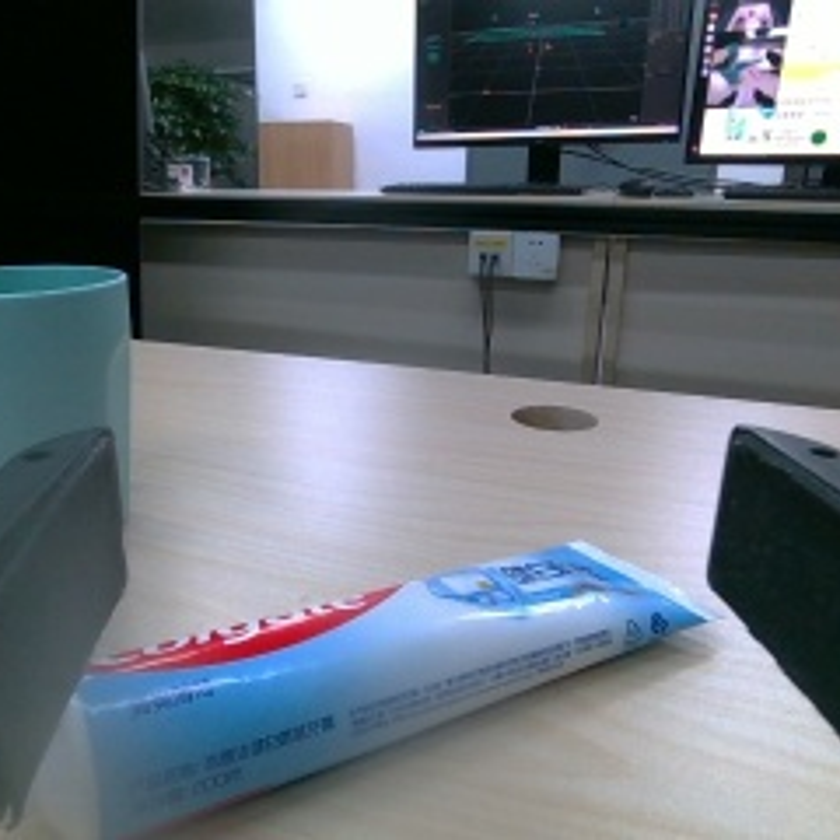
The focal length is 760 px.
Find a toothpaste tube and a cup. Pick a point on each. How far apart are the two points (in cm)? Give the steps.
Toothpaste tube: pixel (211, 715), depth ≈ 15.8 cm
Cup: pixel (1, 337), depth ≈ 23.7 cm
Gap in the image plane ≈ 11.9 cm
Depth gap = 23.7 − 15.8 = 7.9 cm
Straight-line distance = √(gap in the image plane² + depth gap²) = √(11.9² + 7.9²) = 14.3 cm
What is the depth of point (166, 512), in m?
0.323
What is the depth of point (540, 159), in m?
1.778
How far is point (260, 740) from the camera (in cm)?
16.2
